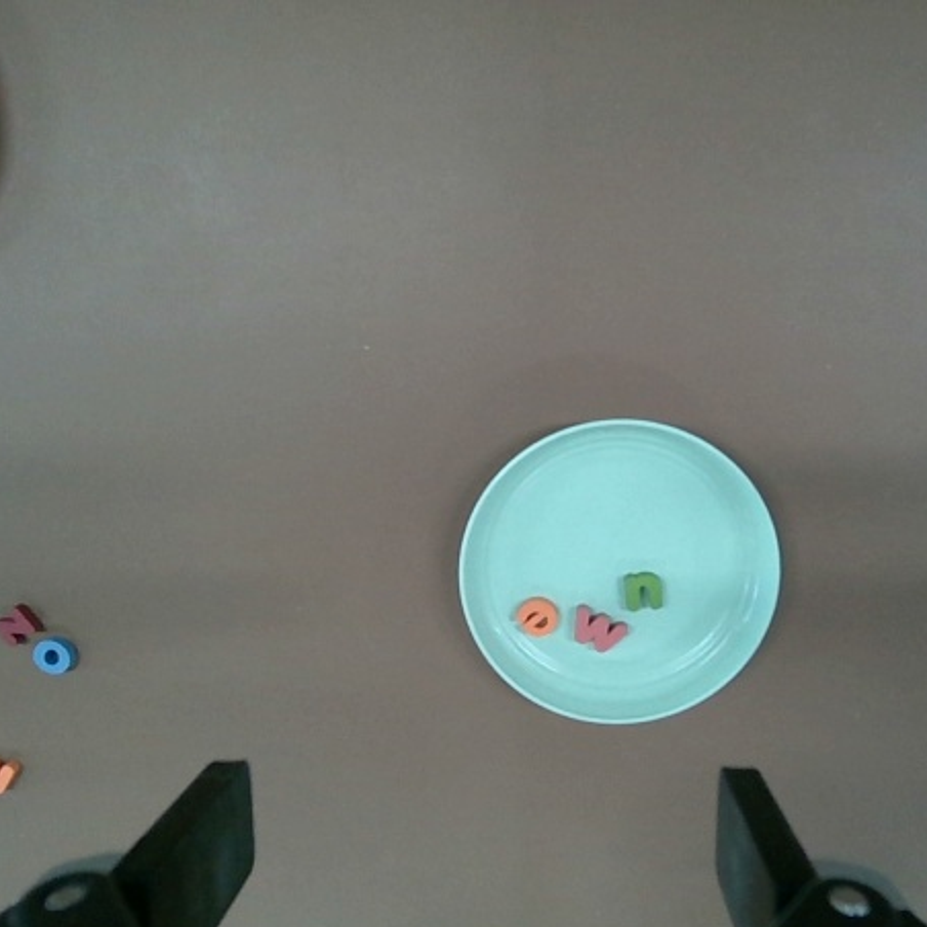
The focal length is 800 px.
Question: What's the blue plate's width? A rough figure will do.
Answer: 20 centimeters.

